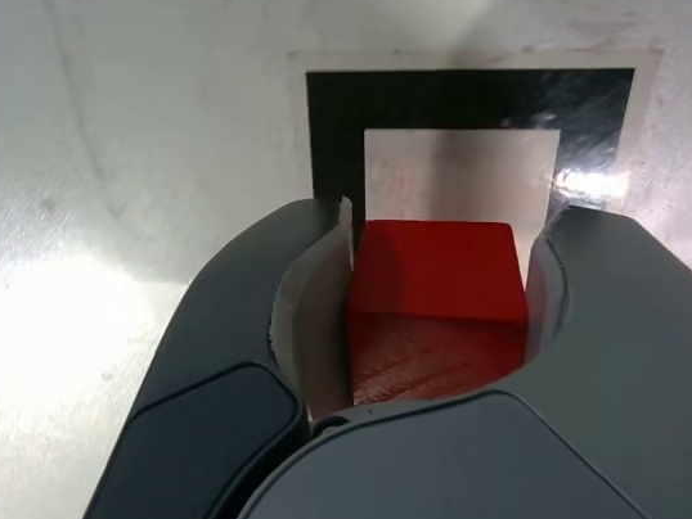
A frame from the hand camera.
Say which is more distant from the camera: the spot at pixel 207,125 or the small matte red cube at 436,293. It would be the spot at pixel 207,125.
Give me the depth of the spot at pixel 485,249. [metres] The spot at pixel 485,249 sits about 0.123 metres away.
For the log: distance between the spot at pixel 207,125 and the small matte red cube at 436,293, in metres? My estimate is 0.101 metres.
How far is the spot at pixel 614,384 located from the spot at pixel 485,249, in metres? Best guess: 0.064 metres.
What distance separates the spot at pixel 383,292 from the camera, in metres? I'd estimate 0.112 metres.
